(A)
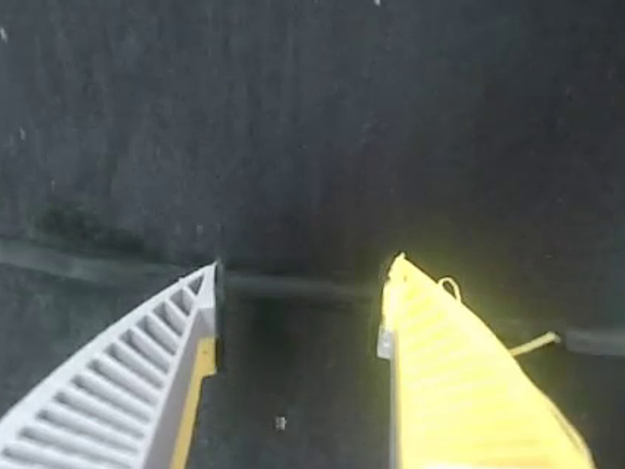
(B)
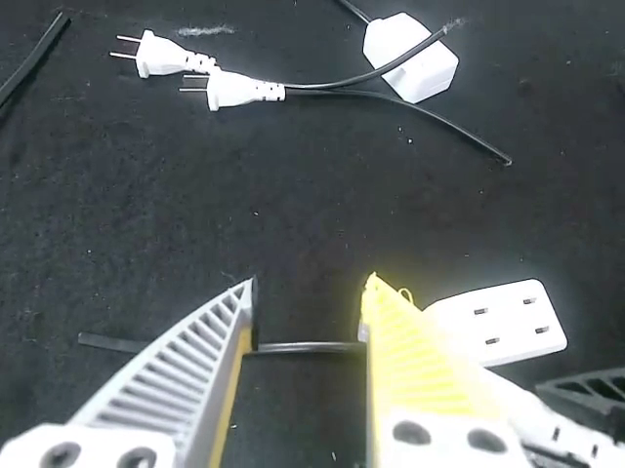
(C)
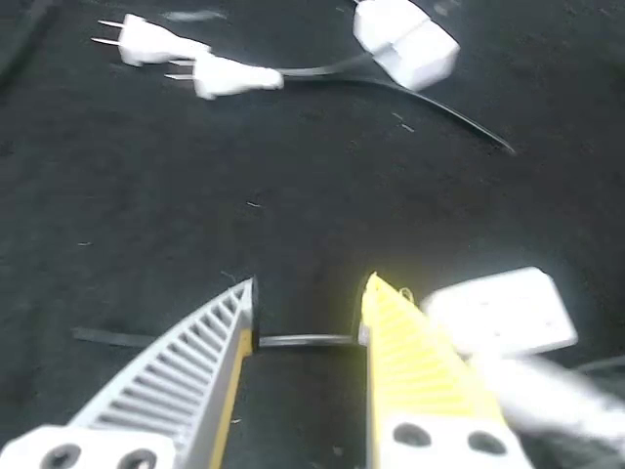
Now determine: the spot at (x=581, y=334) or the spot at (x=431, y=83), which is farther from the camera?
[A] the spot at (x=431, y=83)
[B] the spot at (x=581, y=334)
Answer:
[A]
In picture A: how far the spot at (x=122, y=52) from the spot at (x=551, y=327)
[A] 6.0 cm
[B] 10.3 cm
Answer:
[B]
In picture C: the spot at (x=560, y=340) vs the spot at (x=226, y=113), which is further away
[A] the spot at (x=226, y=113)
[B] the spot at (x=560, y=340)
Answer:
[A]
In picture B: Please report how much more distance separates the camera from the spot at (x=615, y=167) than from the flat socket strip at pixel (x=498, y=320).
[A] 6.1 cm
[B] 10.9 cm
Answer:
[A]
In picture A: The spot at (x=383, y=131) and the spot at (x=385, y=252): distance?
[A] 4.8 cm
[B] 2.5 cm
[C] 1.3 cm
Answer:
[B]
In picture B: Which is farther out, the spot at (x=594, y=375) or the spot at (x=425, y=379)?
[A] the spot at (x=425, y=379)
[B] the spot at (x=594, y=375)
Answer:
[B]
